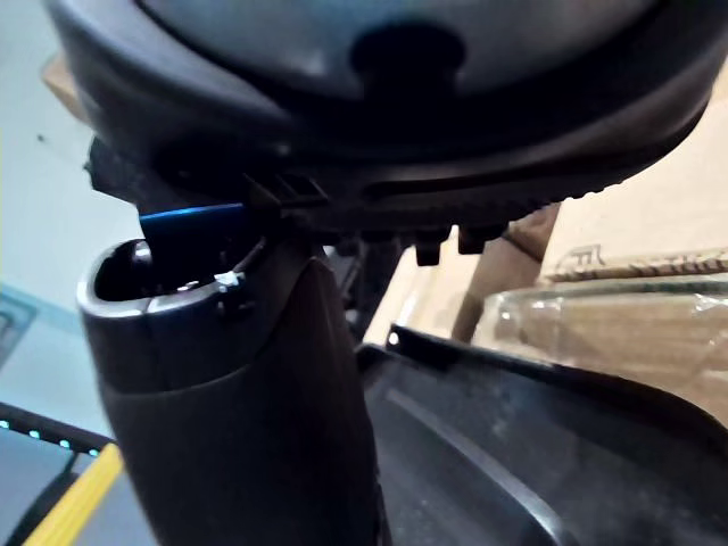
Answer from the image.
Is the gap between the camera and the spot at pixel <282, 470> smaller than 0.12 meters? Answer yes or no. Yes
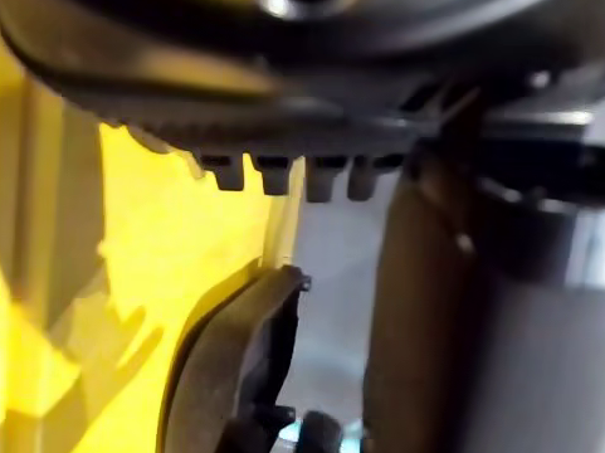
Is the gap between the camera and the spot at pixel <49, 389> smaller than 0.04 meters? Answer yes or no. No
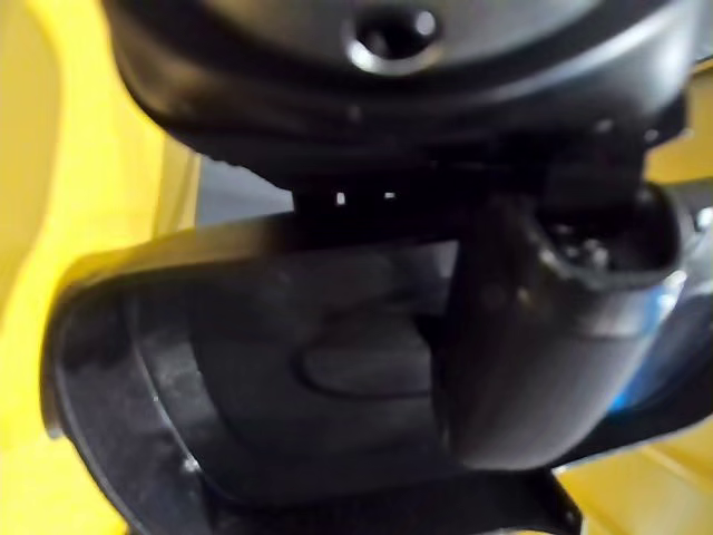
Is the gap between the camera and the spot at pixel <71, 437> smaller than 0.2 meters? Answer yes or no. Yes
